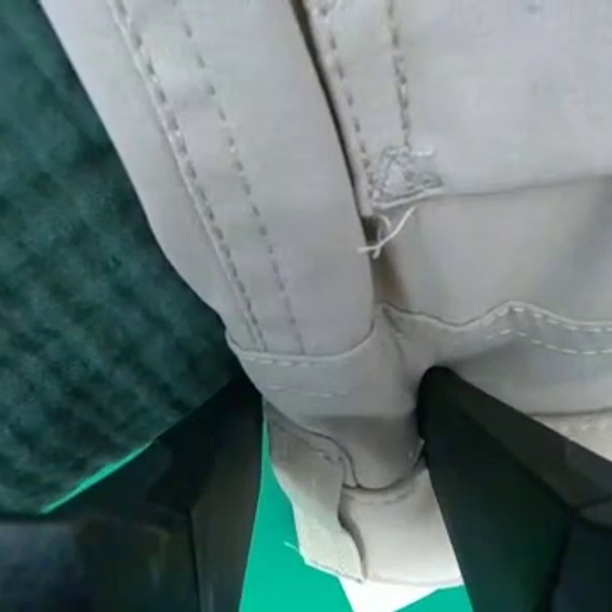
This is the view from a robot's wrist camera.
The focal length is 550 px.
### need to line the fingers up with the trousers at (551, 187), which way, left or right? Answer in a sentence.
Relative to my fingers, the trousers at (551, 187) is on my right.

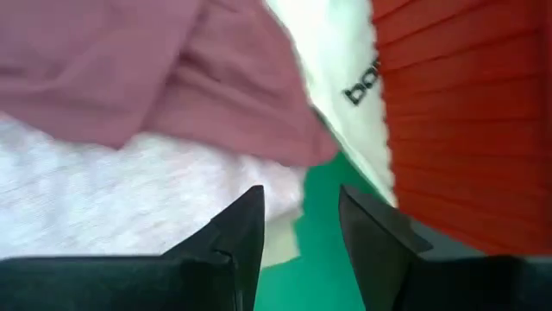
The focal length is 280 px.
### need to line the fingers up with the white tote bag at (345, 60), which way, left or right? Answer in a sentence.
Relative to my fingers, the white tote bag at (345, 60) is on my right.

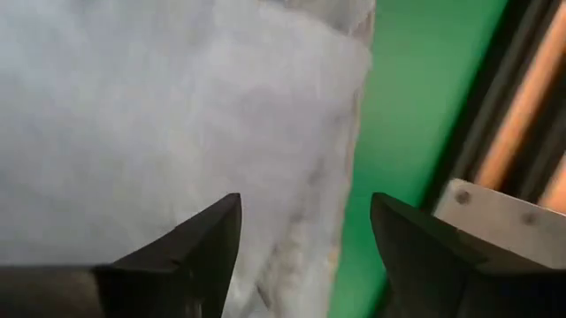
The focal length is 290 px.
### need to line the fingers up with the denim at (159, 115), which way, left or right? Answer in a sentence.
Relative to my fingers, the denim at (159, 115) is on my left.

